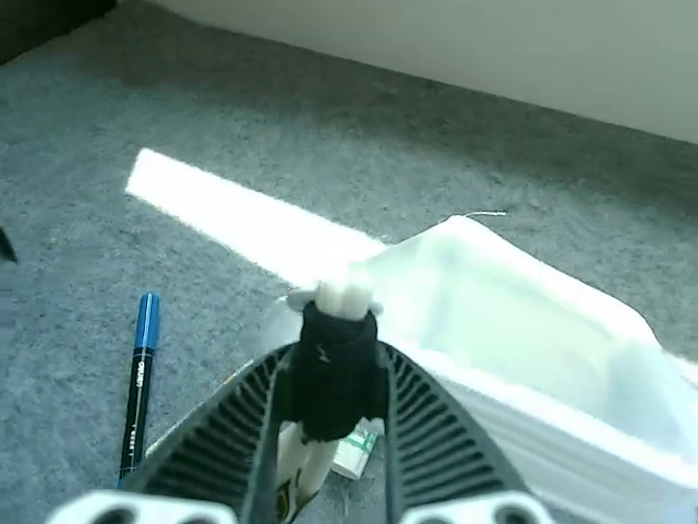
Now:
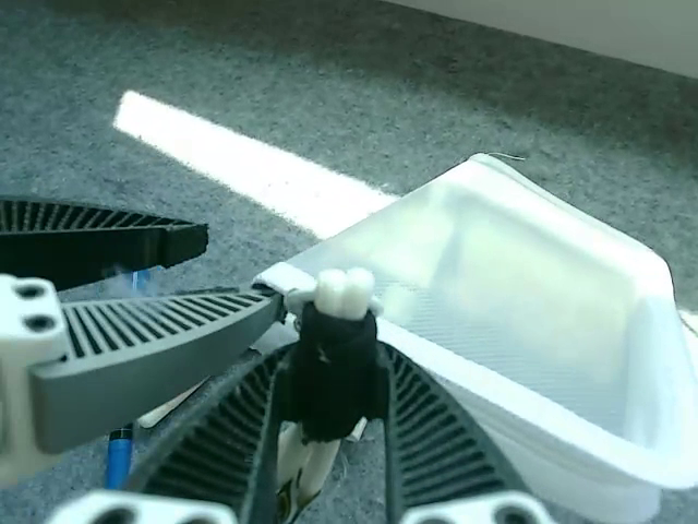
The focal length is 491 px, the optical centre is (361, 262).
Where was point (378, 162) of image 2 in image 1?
[377, 214]
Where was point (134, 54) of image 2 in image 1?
[151, 115]
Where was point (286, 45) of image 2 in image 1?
[292, 108]
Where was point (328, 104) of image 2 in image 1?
[331, 161]
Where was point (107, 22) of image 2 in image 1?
[125, 86]
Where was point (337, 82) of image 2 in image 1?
[339, 141]
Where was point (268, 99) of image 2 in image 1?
[274, 157]
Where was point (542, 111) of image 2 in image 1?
[529, 169]
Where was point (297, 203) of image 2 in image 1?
[300, 253]
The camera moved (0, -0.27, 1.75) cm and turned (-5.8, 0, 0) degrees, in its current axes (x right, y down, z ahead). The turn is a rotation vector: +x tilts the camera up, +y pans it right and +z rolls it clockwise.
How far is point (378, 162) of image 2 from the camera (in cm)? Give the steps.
Match in image 1: (377, 214)
Lens distortion: small
Without the rotation = (377, 214) rotated by (5.8, 0, 0) degrees = (377, 163)
Disparity in x = 377 - 378 = -1 px, too small to triangulate
Depth by eye ~ 34.8 cm
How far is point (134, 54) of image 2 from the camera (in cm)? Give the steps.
Match in image 1: (151, 115)
Lens distortion: small
Without the rotation = (151, 115) rotated by (5.8, 0, 0) degrees = (143, 59)
Disparity in x = 143 - 134 = 9 px, too small to triangulate
Depth by eye ~ 44.3 cm
